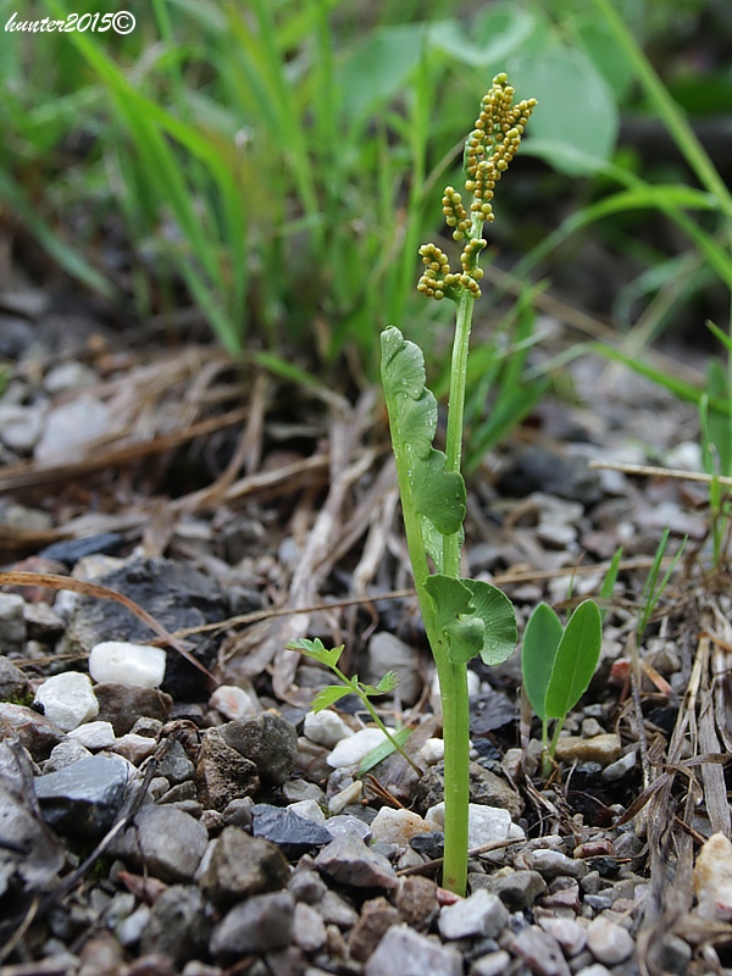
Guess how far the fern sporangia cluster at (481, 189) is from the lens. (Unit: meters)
0.174 m
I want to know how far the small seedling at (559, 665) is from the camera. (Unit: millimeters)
196 mm
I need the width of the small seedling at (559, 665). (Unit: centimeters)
1.0 cm
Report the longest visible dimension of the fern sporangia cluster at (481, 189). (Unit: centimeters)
2.7 cm
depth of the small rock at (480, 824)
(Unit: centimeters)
19.3 cm
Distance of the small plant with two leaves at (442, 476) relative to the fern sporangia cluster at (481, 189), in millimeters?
34 mm
